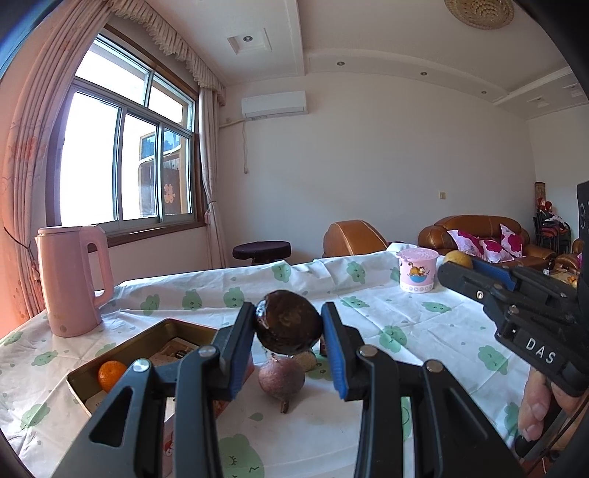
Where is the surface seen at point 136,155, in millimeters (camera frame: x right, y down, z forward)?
(-1216, -773, 1382)

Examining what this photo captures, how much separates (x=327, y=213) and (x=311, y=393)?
2.473m

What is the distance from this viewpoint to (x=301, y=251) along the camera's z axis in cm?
267.1

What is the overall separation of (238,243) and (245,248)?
1.579 ft

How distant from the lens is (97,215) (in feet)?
3.380

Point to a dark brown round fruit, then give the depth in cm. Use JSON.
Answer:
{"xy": [289, 322], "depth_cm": 10.4}

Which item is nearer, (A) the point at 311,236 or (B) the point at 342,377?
(B) the point at 342,377

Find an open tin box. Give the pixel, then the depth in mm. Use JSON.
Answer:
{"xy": [147, 342], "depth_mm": 258}

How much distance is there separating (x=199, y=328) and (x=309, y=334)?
0.234 meters

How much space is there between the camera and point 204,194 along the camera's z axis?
7.630 ft

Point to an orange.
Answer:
(111, 375)

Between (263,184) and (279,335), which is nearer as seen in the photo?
(279,335)

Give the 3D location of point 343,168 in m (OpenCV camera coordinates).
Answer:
(0.644, -0.972, 2.454)

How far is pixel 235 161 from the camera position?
2.557 meters

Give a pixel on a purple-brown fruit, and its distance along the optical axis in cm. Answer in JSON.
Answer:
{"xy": [282, 381], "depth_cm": 18.8}

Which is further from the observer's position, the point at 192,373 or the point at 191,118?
the point at 191,118

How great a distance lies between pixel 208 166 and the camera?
2.199 metres

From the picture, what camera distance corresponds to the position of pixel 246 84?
235.3 centimetres

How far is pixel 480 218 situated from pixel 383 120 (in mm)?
1805

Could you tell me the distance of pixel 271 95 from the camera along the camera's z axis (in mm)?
2258

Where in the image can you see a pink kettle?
(74, 279)

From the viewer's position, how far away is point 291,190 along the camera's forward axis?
2.561 metres
